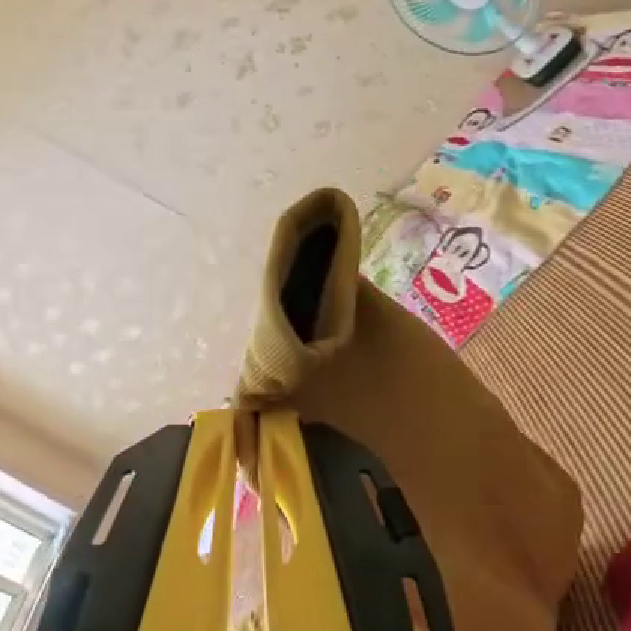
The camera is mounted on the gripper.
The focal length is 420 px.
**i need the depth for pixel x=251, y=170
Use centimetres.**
Roughly 148.3 centimetres.

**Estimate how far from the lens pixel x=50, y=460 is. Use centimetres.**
I'd estimate 181.8 centimetres.

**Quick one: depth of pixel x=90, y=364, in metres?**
1.735 metres.

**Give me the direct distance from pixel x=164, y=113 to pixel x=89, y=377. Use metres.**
That's roughly 1.211 metres.

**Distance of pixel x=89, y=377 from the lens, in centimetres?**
Roughly 176.2 centimetres.

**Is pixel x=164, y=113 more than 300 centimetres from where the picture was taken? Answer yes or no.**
No

